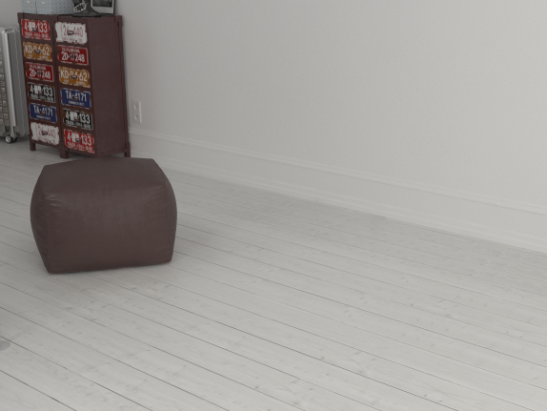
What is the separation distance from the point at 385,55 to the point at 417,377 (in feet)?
6.42

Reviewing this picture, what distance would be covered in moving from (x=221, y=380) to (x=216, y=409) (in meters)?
0.18

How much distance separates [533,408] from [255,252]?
1657mm

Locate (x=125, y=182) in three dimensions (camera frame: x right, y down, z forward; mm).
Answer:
(-627, -97, 3603)

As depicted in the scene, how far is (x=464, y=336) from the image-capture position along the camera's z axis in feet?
9.80

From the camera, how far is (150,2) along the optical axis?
521 centimetres

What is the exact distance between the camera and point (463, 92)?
393 centimetres

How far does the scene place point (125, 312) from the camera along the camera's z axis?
3.23 m

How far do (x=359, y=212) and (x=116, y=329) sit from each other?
69.0 inches

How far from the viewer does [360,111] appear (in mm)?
4341

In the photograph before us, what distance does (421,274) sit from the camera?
357 cm

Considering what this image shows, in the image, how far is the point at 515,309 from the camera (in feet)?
10.5

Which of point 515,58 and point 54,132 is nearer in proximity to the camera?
point 515,58

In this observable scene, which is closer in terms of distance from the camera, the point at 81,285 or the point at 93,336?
the point at 93,336

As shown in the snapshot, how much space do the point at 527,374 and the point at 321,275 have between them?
1.10 meters

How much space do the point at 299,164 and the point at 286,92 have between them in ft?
1.31

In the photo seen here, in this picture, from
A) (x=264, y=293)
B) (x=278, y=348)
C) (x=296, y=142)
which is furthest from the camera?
(x=296, y=142)

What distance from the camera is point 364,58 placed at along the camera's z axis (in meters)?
4.26

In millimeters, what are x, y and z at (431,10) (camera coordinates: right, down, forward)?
(740, -916, 3945)

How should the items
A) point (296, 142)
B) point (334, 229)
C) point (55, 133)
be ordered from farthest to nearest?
point (55, 133)
point (296, 142)
point (334, 229)

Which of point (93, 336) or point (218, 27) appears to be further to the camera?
point (218, 27)

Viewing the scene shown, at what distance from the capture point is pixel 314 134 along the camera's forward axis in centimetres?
458

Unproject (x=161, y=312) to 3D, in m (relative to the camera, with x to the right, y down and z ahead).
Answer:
(-0.42, 0.41, 3.23)
